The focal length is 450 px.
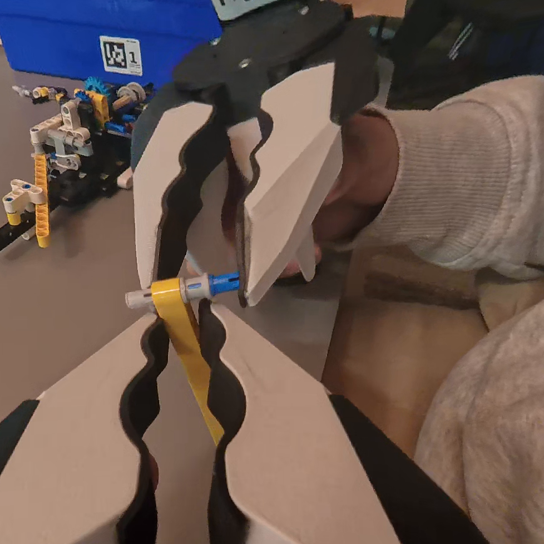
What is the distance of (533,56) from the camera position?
7.536ft

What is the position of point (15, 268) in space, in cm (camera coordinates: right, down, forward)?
(-16.3, -0.2, 26.1)

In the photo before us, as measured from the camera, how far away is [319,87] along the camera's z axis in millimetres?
174

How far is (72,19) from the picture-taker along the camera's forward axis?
443 mm

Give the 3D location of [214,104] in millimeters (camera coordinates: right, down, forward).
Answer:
(-27, -66, 202)

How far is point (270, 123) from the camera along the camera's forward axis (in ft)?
0.558

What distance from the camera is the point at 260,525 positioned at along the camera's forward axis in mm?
64

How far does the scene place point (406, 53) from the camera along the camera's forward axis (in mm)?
2292

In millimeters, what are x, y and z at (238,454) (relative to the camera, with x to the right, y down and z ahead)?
(-6, 34, 77)

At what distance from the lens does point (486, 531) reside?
0.159m

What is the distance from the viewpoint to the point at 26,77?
18.70 inches

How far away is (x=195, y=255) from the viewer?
185mm
